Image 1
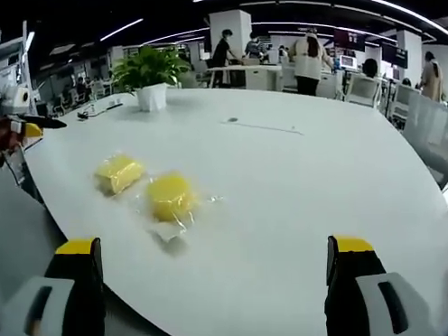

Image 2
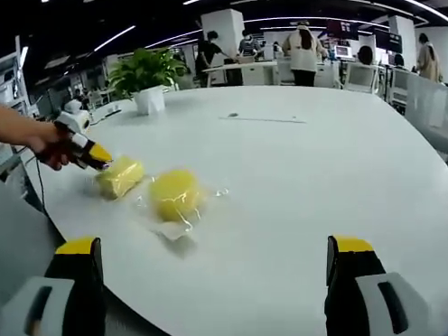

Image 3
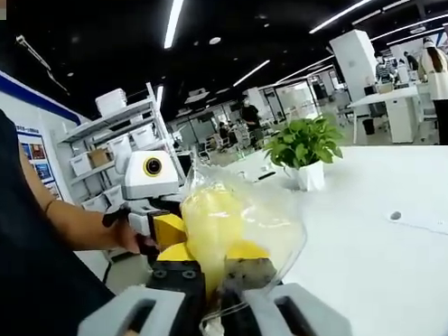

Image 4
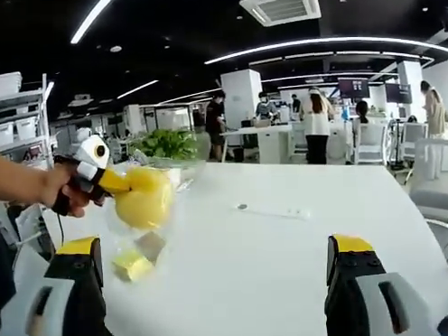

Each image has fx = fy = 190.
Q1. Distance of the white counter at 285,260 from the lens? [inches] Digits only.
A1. 15.8

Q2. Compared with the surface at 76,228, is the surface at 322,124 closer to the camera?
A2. no

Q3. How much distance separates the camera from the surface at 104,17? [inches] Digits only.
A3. 63.5

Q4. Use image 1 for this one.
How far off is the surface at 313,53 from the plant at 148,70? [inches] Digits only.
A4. 89.1

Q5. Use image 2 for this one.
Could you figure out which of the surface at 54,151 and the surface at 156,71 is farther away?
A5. surface at 156,71

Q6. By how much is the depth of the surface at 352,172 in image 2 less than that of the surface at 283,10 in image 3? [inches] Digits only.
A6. 80.3

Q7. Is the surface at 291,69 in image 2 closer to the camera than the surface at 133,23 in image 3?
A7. no

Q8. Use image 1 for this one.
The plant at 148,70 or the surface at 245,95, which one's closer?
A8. plant at 148,70

